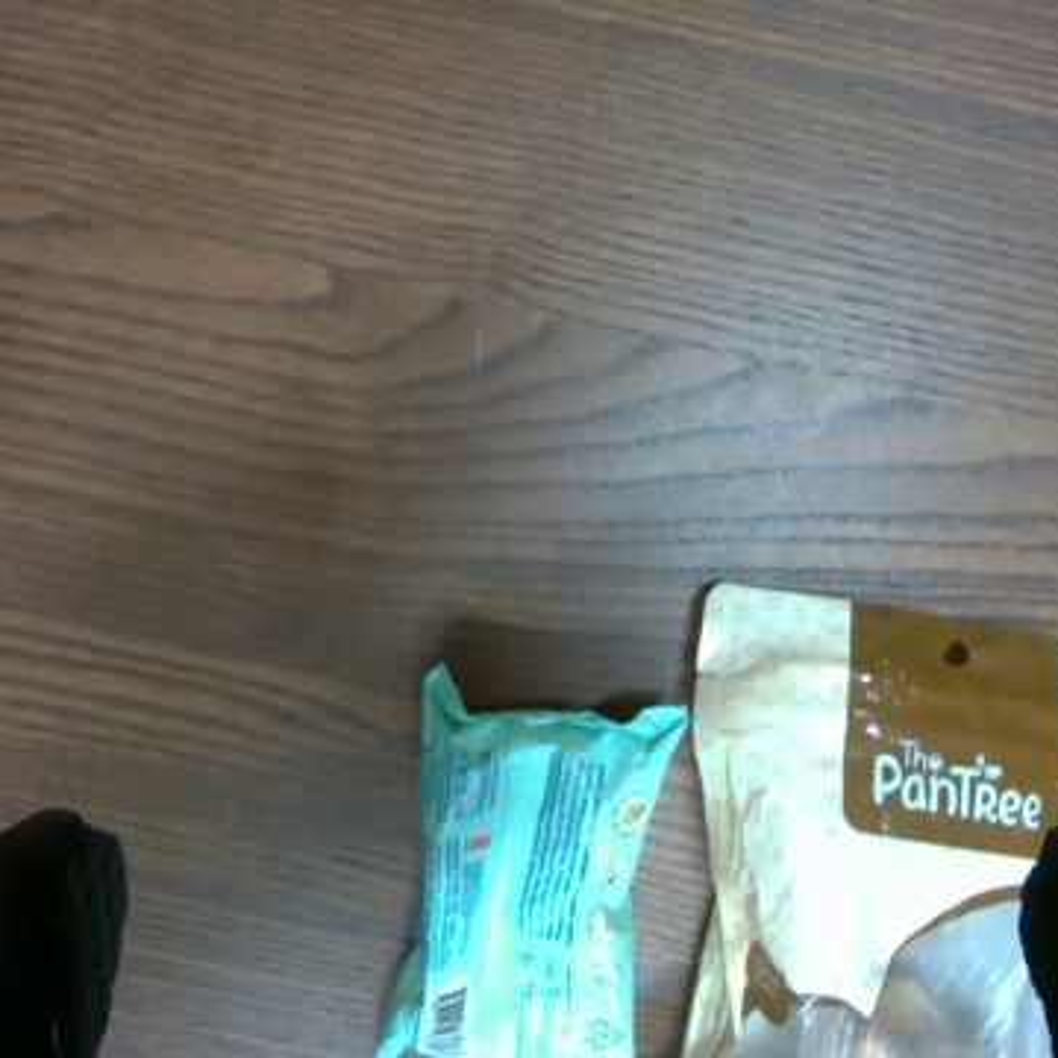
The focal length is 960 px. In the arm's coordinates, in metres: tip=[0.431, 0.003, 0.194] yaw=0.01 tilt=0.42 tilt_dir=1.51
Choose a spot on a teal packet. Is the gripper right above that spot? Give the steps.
Teal packet: at (539, 780)
Spot straight below the gripper: (539, 616)
Error right in the picture ≈ 0.001 m
Error up in the picture ≈ -0.042 m
Picture right, in the arm's axes = (cos(yaw), sin(yaw)) = (cos(0.01), sin(0.01)) = (1.000, 0.010)
Picture up, in the arm's axes = (-sin(yaw), cos(yaw)) = (-0.010, 1.000)
Move = error right · picture right + error up · picture up = 0.001 · (1.000, 0.010) + (-0.042) · (-0.010, 1.000) = (0.001, -0.042) m
Target = tip + move = (0.431, 0.003) + (0.001, -0.042) = (0.432, -0.039) m
Distance to move = √(0.001² + (-0.042)²) = 0.042 m
Lined up (within 0.02 m)? 0.042 ≥ 0.02, so no
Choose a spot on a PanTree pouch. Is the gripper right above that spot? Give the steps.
PanTree pouch: at (909, 736)
Spot straight below the gripper: (539, 616)
Error right in the picture ≈ 0.107 m
Error up in the picture ≈ -0.031 m
Picture right, in the arm's axes = (cos(yaw), sin(yaw)) = (cos(0.01), sin(0.01)) = (1.000, 0.010)
Picture up, in the arm's axes = (-sin(yaw), cos(yaw)) = (-0.010, 1.000)
Move = error right · picture right + error up · picture up = 0.107 · (1.000, 0.010) + (-0.031) · (-0.010, 1.000) = (0.107, -0.030) m
Target = tip + move = (0.431, 0.003) + (0.107, -0.030) = (0.538, -0.027) m
Distance to move = √(0.107² + (-0.030)²) = 0.111 m
Lined up (within 0.02 m)? 0.111 ≥ 0.02, so no
